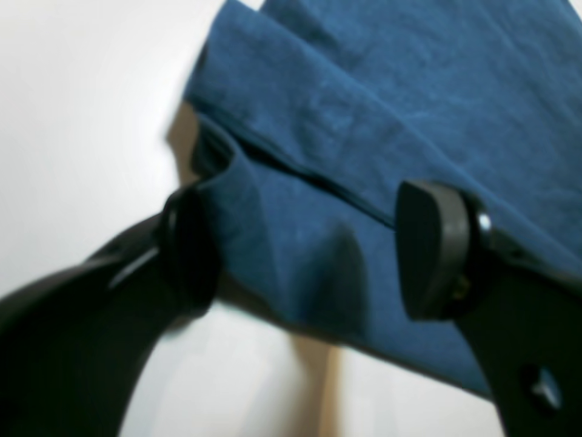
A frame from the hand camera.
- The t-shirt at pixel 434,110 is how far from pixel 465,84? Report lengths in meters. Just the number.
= 0.036
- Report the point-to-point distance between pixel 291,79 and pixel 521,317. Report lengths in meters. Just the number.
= 0.108
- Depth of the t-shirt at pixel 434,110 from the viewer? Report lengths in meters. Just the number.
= 0.174
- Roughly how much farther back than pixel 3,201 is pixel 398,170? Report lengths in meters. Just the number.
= 0.030
